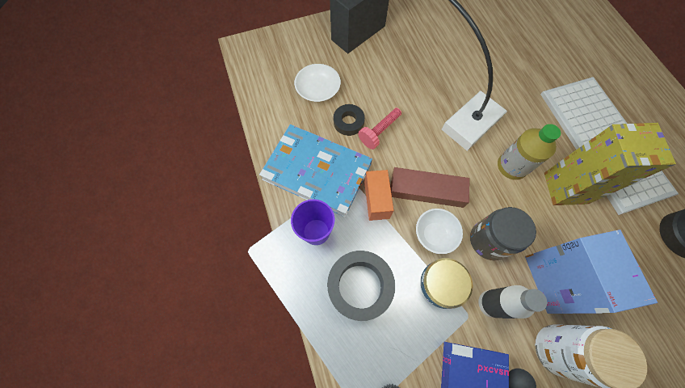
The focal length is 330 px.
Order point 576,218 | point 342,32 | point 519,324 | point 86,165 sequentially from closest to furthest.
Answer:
1. point 519,324
2. point 576,218
3. point 342,32
4. point 86,165

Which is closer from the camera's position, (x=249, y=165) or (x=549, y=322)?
(x=549, y=322)

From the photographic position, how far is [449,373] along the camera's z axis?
20.21 inches

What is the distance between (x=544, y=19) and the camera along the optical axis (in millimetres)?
827

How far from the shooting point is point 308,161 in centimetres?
65.7

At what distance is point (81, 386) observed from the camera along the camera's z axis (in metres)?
1.28

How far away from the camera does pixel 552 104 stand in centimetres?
72.2

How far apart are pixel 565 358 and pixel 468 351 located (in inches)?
5.28

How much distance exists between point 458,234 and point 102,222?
161.0 centimetres

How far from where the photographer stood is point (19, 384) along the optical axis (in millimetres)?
1287

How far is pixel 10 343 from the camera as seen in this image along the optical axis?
1.34 meters

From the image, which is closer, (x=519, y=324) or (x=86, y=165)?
(x=519, y=324)

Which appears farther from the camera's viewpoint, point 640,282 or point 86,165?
point 86,165

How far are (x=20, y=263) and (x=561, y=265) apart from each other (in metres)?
2.01

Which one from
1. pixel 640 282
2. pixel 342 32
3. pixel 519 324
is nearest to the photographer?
pixel 640 282

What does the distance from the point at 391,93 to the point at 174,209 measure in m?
1.24

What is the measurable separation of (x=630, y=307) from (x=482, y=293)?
20.2 centimetres

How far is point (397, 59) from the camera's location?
781 millimetres

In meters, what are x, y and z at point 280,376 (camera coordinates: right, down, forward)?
(-0.245, 0.722, 1.299)

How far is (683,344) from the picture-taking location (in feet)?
1.85

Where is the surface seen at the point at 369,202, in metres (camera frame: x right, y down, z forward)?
(0.050, 0.016, 0.605)

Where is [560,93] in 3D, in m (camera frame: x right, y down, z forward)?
(0.484, -0.223, 0.728)

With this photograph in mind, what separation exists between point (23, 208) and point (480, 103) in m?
2.00
